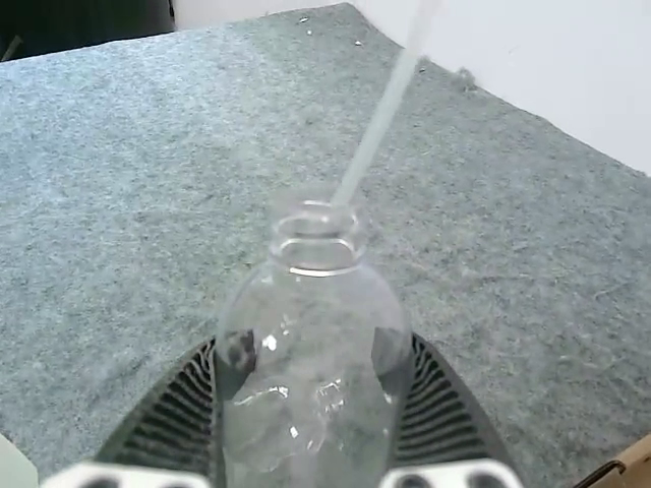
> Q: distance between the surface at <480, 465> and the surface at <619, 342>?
Approx. 238 millimetres
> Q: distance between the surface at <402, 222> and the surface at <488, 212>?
Approx. 65 millimetres
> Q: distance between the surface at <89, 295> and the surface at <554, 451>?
Approx. 261 millimetres
